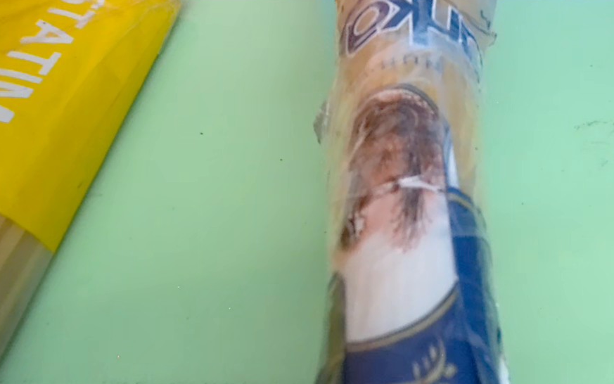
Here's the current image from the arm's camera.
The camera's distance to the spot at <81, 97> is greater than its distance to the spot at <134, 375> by 1.8 inches.
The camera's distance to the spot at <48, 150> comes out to 7.3 inches.
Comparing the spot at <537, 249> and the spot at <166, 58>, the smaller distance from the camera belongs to the spot at <537, 249>.
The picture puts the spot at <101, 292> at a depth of 6.9 inches.
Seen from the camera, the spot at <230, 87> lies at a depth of 8.9 inches.
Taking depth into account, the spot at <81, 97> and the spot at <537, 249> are 7.0 inches apart.
